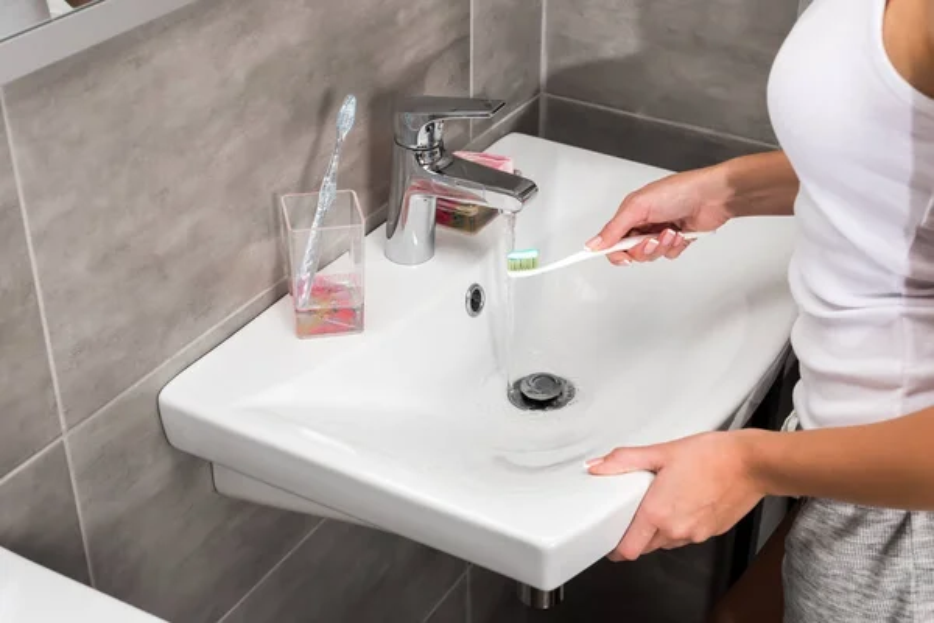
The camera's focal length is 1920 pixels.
<question>How far into the scene is the sink drain cover at 540,393, counting from the camera?
A. 9.2 ft B. 5.1 ft C. 2.8 ft</question>
<answer>B</answer>
<question>Looking at this picture, how long is the toothbrush at 324,203?
A. 0.5 ft B. 0.3 ft</question>
<answer>A</answer>
<question>Estimate the glass tumbler at 326,265's real width, not how big it looks in the image.</question>
<answer>0.2 ft</answer>
<question>What's your best estimate of how long the glass tumbler at 326,265 is?
A. 0.4 ft B. 0.2 ft C. 0.7 ft D. 1.4 ft</question>
<answer>A</answer>
